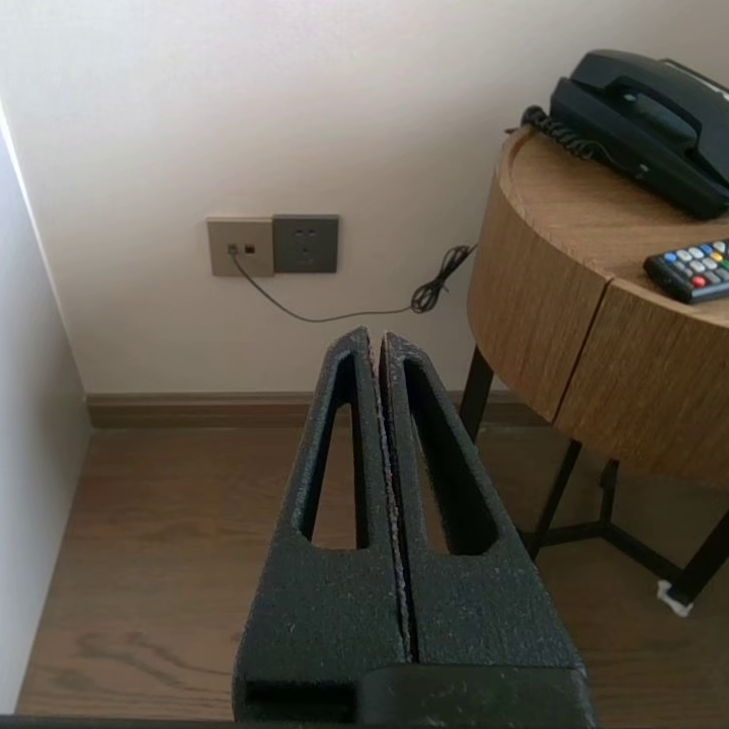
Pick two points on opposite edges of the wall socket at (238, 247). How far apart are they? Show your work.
Physical size ~ 8.3 cm
Edges: (209, 247), (272, 247)
Apparent size = 272 - 209 = 63 px
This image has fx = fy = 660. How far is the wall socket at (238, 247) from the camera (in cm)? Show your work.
Distance = focal length * physical size / apparent size = 660 * 8.3 / 63 = 87.0 cm
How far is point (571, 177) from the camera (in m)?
0.619
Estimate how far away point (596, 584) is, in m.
0.883
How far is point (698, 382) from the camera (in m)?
0.490
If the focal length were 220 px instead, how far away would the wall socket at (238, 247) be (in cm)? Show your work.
Distance = focal length * physical size / apparent size = 220 * 8.3 / 63 = 29.0 cm
